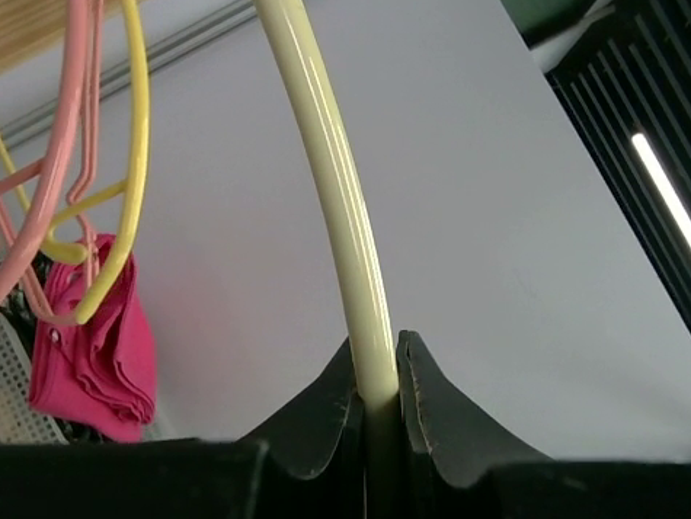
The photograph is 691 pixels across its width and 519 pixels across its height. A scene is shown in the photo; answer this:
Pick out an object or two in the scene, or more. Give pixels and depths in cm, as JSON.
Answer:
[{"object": "pale rod", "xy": [322, 135], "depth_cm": 8.9}]

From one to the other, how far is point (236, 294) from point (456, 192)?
40.6 centimetres

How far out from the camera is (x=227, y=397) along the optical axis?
965 mm

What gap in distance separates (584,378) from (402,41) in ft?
2.10

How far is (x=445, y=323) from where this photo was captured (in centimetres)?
93.7

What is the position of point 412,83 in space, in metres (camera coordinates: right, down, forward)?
(0.113, -0.295, 0.952)

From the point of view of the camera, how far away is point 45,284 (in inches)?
28.70

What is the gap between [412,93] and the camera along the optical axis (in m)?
0.95

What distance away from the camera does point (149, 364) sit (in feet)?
2.77

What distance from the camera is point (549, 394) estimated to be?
36.22 inches

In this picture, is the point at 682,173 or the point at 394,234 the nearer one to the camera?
the point at 394,234

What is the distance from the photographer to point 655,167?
9.439 ft

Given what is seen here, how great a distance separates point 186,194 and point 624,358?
784 mm

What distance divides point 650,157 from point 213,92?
265.0 cm

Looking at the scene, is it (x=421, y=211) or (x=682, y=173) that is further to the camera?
(x=682, y=173)

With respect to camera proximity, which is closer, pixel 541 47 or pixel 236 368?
pixel 236 368

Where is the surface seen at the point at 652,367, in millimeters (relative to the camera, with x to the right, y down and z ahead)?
(510, 179, 907)

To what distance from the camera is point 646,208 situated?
123.04 inches
